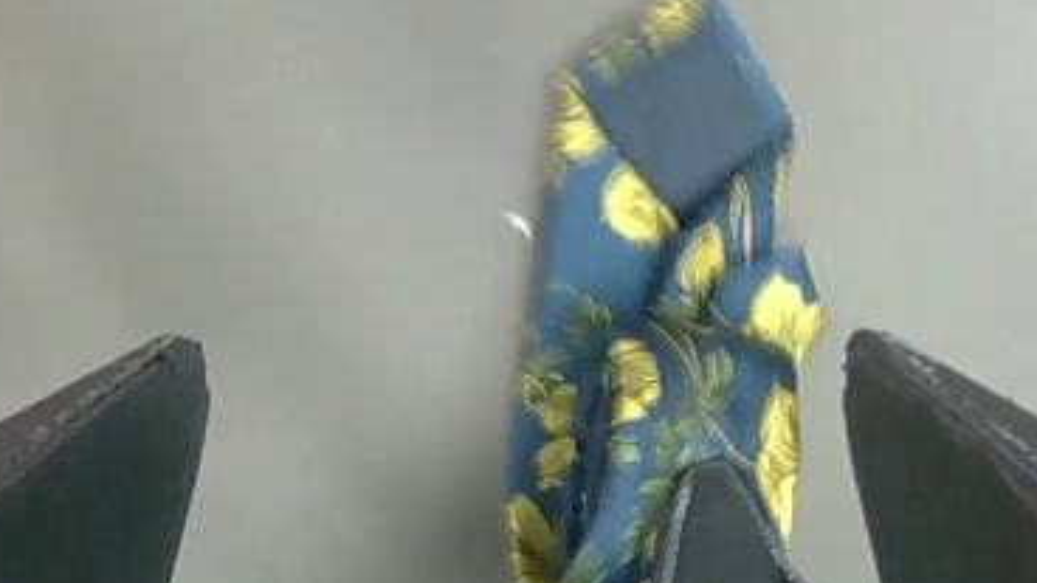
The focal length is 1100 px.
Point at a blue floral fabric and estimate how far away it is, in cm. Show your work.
Location: (677, 316)
Edges: (535, 283), (820, 320)
Size in the image = sqrt((820 - 535)^2 + (320 - 283)^2) = 287 px
Physical size ≈ 8.6 cm
Distance from the camera = focal length * physical size / size in the image = 1100 * 8.6 / 287 = 33.0 cm
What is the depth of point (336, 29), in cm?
30.5
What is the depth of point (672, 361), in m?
0.303
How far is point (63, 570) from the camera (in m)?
0.105
